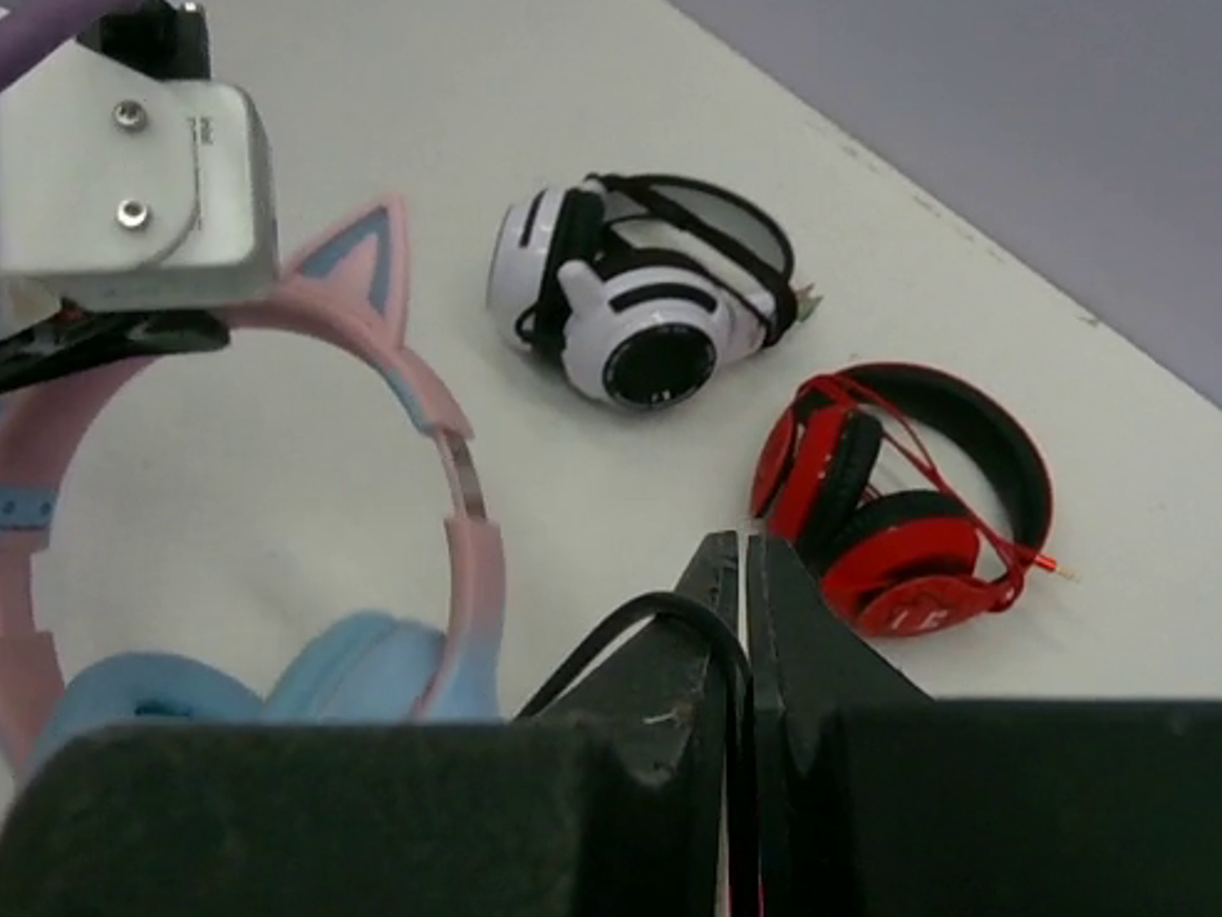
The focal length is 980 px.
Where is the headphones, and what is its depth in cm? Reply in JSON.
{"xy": [896, 558], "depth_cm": 47.3}
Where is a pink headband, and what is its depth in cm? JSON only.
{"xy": [338, 293], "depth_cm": 30.5}
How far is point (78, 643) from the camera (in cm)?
43.9
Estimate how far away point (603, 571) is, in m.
0.516
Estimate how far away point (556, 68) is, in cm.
75.6
